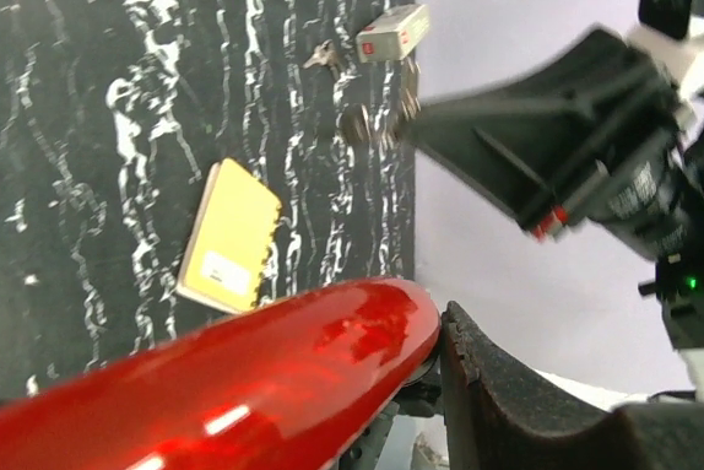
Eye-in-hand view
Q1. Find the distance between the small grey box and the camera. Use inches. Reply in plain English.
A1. As far as I can tell, the small grey box is 23.9 inches from the camera.

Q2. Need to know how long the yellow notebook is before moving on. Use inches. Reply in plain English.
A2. At its longest, the yellow notebook measures roughly 4.4 inches.

